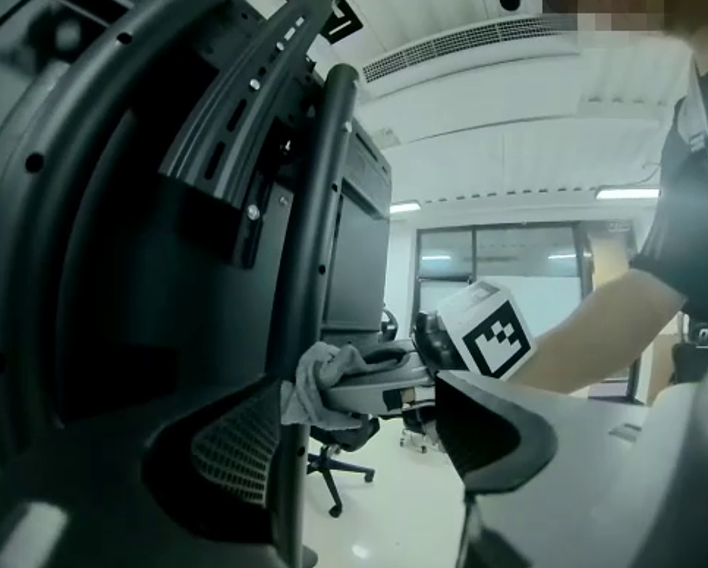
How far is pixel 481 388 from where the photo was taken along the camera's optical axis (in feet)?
0.20

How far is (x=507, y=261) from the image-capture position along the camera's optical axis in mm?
3046

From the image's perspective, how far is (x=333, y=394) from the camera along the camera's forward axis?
17.9 cm

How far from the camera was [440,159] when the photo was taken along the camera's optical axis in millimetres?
2295

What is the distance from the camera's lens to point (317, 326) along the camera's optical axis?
219mm

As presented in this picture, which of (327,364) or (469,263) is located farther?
(469,263)

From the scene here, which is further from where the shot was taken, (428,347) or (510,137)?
(510,137)

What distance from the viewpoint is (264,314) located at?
0.28m

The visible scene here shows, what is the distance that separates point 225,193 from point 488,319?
0.24m

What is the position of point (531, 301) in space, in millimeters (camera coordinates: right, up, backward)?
(2666, -300, -2809)

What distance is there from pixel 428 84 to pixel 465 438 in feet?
5.83

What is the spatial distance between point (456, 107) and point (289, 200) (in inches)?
67.51

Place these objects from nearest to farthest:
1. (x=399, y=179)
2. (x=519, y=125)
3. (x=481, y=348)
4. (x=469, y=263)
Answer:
(x=481, y=348) < (x=519, y=125) < (x=399, y=179) < (x=469, y=263)

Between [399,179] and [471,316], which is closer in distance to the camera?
[471,316]

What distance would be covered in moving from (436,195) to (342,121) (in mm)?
3420

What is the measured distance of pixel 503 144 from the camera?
1815mm

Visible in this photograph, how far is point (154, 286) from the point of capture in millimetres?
170

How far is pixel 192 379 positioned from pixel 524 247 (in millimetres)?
3997

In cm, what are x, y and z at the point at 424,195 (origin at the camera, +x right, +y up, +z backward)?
(110.4, 137.7, -321.9)

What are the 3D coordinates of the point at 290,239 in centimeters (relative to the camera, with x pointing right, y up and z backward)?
(-6.4, 4.5, -21.9)

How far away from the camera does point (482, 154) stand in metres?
2.05

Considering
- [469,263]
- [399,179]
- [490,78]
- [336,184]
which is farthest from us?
[469,263]

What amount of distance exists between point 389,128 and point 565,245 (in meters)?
3.20
